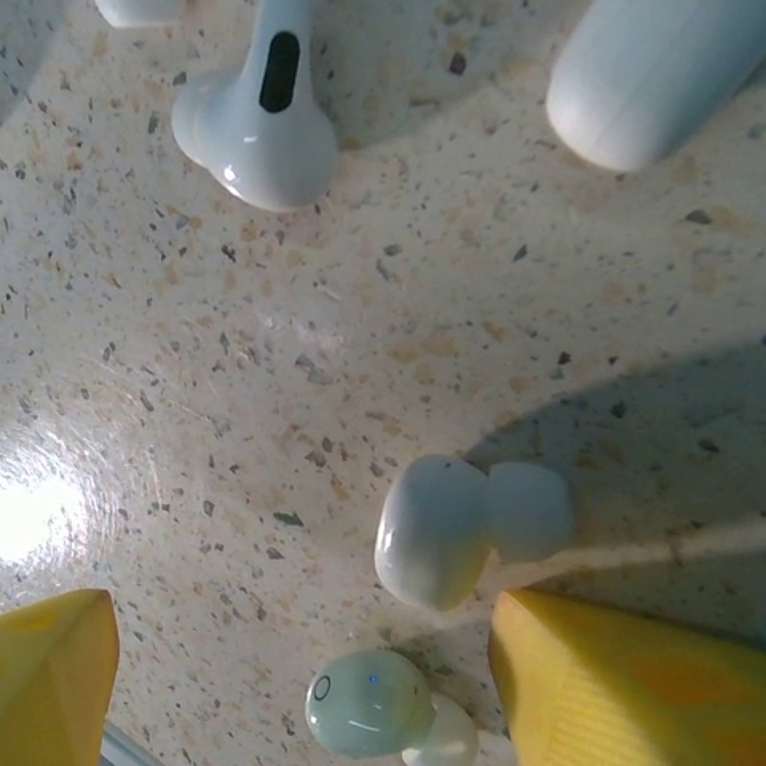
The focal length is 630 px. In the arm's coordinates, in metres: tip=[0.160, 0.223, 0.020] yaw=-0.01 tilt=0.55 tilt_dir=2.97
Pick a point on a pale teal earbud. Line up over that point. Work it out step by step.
Pale teal earbud: pixel (374, 706)
Going straight down, the gripper lands at: (346, 572)
Error right in the picture ≈ 0.010 m
Error up in the picture ≈ -0.015 m
Picture right, in the arm's axes = (cos(yaw), sin(yaw)) = (cos(-0.01), sin(-0.01)) = (1.000, -0.010)
Picture up, in the arm's axes = (-sin(yaw), cos(yaw)) = (0.010, 1.000)
Move = error right × picture right + error up × picture up = 0.010 × (1.000, -0.010) + (-0.015) × (0.010, 1.000) = (0.010, -0.015) m
Target = tip + move = (0.160, 0.223) + (0.010, -0.015) = (0.170, 0.208) m
Length of the move = √(0.010² + (-0.015)²) = 0.018 m
Lined up before the move (within 0.02 m)? 0.018 < 0.02, so yes
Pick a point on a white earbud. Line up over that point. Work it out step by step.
White earbud: pixel (249, 123)
Going straight down, the gripper lands at: (346, 572)
Error right in the picture ≈ -0.005 m
Error up in the picture ≈ 0.068 m
Picture right, in the arm's axes = (cos(yaw), sin(yaw)) = (cos(-0.01), sin(-0.01)) = (1.000, -0.010)
Picture up, in the arm's axes = (-sin(yaw), cos(yaw)) = (0.010, 1.000)
Move = error right × picture right + error up × picture up = -0.005 × (1.000, -0.010) + 0.068 × (0.010, 1.000) = (-0.004, 0.068) m
Target = tip + move = (0.160, 0.223) + (-0.004, 0.068) = (0.156, 0.291) m
Length of the move = √((-0.004)² + 0.068²) = 0.068 m
Lined up before the move (within 0.02 m)? 0.068 ≥ 0.02, so no
